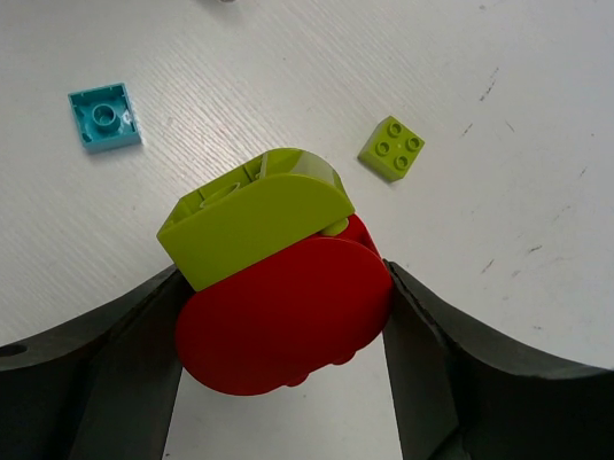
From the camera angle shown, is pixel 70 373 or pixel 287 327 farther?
pixel 287 327

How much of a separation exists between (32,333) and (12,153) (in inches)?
4.25

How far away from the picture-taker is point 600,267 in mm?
362

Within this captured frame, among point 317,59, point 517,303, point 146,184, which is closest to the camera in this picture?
point 146,184

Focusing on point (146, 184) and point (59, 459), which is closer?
point (59, 459)

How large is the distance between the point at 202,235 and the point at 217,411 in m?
0.209

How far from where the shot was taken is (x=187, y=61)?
0.293 meters

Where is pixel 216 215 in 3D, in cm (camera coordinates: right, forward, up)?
(-2.2, 11.1, 0.4)

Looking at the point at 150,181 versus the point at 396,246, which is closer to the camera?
the point at 150,181

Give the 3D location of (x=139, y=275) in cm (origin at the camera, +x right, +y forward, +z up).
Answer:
(-10.4, 27.9, -2.9)

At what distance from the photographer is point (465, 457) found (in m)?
0.073

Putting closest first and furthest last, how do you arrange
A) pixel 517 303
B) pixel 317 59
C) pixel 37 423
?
pixel 37 423 → pixel 317 59 → pixel 517 303

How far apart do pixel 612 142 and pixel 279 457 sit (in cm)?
36.1

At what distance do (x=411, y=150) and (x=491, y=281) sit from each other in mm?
119

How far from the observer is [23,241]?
265 millimetres

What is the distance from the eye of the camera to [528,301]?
0.344 m

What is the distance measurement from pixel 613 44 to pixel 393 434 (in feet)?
1.211

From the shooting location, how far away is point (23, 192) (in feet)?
0.873

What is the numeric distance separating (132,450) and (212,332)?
35 millimetres

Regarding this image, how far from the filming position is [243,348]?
126mm

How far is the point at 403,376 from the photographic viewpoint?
115mm

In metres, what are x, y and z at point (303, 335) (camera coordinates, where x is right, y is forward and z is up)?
(-0.001, 0.125, -0.029)

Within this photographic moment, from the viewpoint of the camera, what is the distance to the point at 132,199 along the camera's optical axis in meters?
0.281
